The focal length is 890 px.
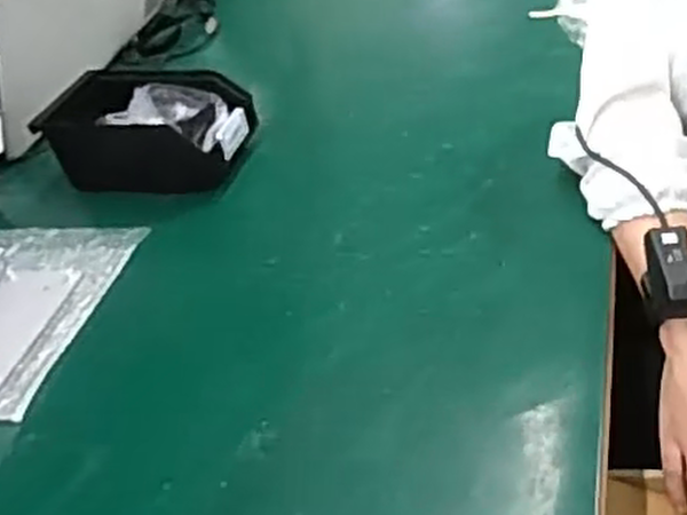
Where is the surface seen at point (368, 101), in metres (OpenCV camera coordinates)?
(0.030, -0.168, 0.967)

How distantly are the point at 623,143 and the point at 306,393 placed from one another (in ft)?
1.027

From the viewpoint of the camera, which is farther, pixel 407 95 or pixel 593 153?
pixel 407 95

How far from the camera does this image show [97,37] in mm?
1056

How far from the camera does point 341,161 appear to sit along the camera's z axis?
0.875m

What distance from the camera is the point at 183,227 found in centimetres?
84.4

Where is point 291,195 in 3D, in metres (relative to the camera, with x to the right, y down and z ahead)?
(-0.044, -0.058, 0.846)

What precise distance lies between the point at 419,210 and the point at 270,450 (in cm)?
26.4

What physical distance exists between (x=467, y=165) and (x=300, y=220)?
158mm

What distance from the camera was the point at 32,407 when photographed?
682mm

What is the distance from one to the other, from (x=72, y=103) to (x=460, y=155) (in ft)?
1.173

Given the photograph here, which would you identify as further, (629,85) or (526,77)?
(526,77)

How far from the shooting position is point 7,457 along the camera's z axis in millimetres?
645

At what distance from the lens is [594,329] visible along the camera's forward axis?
60.4 cm

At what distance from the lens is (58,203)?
36.27 inches

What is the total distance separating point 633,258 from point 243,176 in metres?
0.400

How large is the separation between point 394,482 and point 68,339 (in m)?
0.308

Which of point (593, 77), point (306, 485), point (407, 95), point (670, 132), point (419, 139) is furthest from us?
point (407, 95)

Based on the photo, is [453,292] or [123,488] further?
[453,292]

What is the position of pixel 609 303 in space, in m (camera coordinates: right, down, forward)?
(0.194, 0.034, 0.626)

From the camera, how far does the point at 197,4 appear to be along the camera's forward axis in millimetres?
1198

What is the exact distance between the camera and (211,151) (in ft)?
2.788

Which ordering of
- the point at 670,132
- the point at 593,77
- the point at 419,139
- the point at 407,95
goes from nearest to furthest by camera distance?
the point at 670,132
the point at 593,77
the point at 419,139
the point at 407,95
